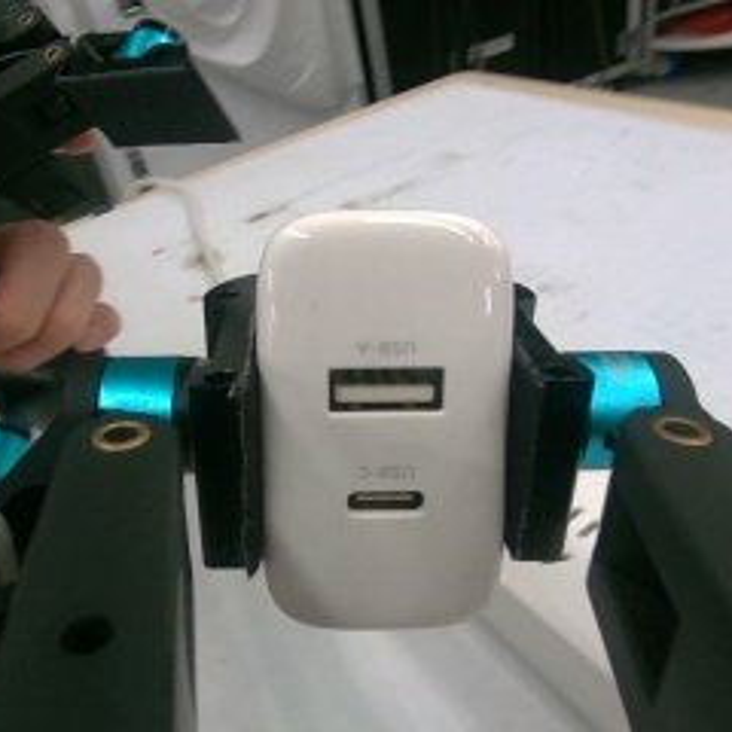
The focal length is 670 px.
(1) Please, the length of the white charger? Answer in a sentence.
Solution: Judging from the image, the white charger is about 5.8 cm long.
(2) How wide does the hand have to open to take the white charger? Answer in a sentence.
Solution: The white charger is roughly 3.4 cm across.
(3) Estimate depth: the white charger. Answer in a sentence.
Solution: From where the picture was taken, the white charger is about 9.1 cm away.
